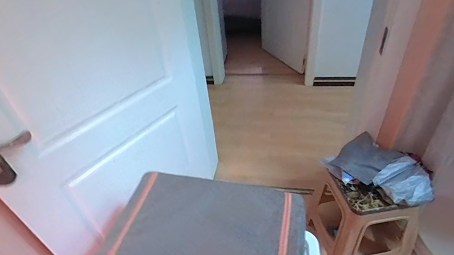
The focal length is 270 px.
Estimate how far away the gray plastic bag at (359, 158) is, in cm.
112.8
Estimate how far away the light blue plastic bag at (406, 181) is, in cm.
103.8
